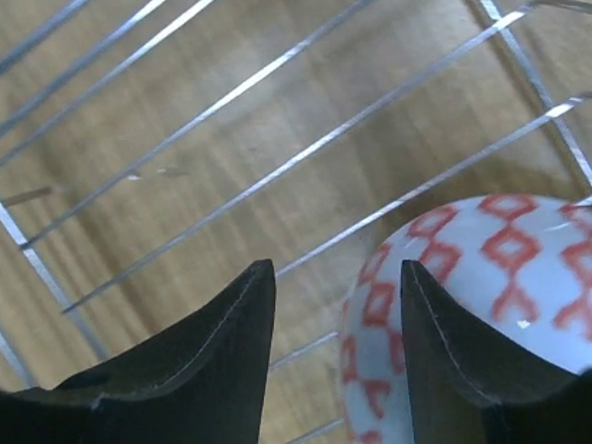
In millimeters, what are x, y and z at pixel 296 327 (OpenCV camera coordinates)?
(0, 44, 235)

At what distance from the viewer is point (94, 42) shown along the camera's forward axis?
0.232 metres

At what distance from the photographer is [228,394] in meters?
0.100

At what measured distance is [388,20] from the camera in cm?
19.7

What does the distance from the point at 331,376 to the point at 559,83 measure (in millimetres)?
145

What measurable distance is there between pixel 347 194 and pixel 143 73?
9.5cm

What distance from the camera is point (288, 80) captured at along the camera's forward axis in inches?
8.38

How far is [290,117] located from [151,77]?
5.9cm

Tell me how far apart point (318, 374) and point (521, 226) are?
0.122 metres

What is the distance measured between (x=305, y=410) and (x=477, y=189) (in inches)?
4.67

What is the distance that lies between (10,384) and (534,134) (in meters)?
0.263

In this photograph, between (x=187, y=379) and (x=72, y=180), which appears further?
(x=72, y=180)

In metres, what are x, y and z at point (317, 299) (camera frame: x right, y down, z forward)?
(0.009, 0.031, 0.230)

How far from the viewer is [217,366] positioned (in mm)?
93

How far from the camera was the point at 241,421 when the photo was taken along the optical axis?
4.36 inches

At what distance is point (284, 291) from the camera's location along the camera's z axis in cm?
23.3

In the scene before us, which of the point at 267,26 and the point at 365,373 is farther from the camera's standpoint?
the point at 267,26

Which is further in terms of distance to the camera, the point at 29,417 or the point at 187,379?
the point at 187,379

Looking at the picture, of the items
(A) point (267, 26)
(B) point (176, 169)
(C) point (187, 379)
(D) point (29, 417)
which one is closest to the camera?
(D) point (29, 417)

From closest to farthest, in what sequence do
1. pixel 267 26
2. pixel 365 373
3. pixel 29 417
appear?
pixel 29 417, pixel 365 373, pixel 267 26

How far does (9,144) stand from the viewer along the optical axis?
0.255m

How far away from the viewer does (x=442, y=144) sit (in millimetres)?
201

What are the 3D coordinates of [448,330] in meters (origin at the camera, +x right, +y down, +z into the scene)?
(0.026, 0.018, 0.094)
